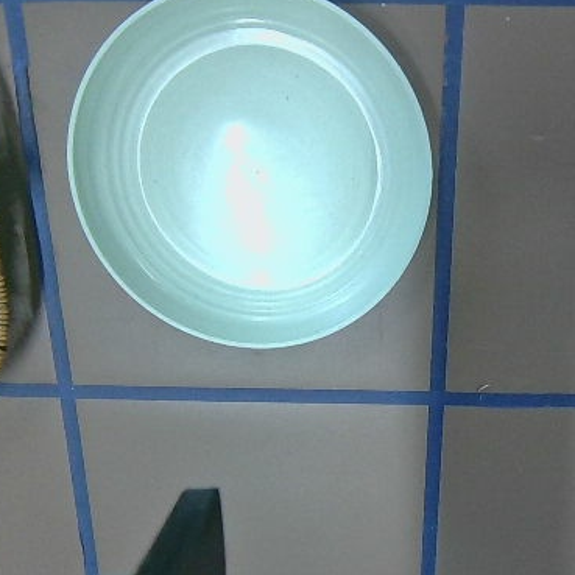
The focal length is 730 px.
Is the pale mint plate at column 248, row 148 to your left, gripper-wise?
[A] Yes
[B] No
A
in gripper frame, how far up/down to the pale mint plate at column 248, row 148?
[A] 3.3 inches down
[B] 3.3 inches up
B
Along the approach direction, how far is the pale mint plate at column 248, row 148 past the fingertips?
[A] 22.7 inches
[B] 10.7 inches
B
